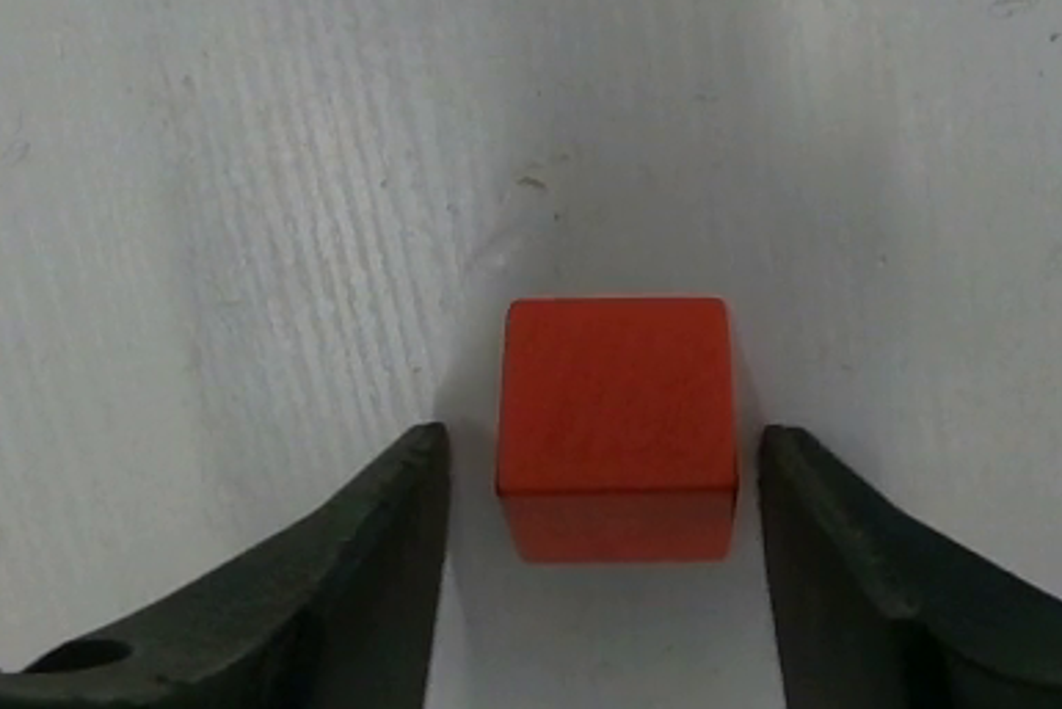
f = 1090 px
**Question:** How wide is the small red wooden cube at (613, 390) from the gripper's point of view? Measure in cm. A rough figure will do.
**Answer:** 3 cm

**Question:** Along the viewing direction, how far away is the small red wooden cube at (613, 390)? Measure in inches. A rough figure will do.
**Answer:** 5 in

